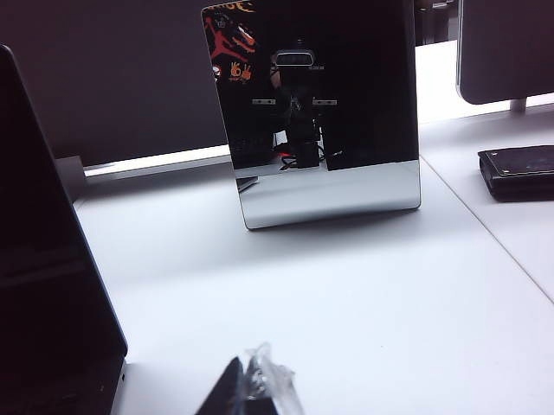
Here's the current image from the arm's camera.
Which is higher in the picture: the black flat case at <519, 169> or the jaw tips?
the black flat case at <519, 169>
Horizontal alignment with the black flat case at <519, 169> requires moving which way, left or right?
right
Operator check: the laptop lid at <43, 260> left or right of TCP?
left
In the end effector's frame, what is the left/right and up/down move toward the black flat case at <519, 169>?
26 cm right / 11 cm down
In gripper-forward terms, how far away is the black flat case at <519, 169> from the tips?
about 33 cm
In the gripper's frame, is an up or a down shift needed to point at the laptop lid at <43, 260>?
down
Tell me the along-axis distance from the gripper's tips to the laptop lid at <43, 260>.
about 12 cm
